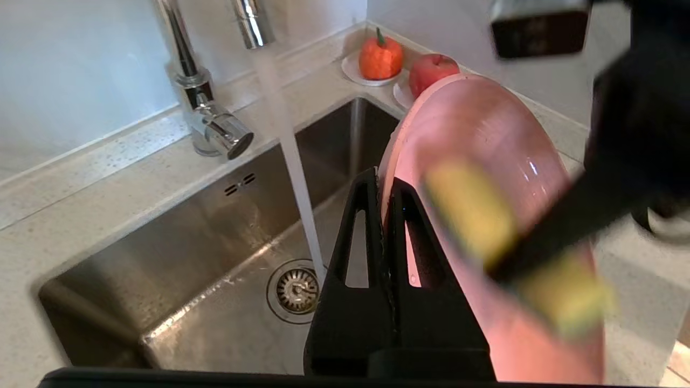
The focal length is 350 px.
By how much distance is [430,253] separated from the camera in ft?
0.323

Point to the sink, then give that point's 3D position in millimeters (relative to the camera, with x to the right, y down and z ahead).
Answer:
(177, 259), at (-247, 88, 519)

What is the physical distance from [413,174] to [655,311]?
14.78 inches

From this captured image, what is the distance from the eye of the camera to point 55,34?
1.157 ft

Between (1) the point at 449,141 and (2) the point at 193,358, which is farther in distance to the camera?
(2) the point at 193,358

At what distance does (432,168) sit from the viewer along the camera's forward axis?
6.89 inches

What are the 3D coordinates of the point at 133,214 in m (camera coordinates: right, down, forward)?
(-0.261, 0.019, 0.434)

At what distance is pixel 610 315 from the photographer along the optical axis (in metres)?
0.361

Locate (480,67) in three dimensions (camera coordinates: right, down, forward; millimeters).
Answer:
(212, -209, 556)

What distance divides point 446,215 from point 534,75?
16.99 inches

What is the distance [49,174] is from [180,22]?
0.798ft

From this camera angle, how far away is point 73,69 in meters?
0.379

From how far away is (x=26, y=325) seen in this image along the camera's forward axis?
1.124 ft

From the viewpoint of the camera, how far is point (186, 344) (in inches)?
22.21

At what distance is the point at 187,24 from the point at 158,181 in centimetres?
20.4

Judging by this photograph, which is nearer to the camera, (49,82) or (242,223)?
(49,82)

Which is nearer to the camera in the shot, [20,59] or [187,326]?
[20,59]

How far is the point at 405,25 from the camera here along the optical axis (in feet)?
2.015
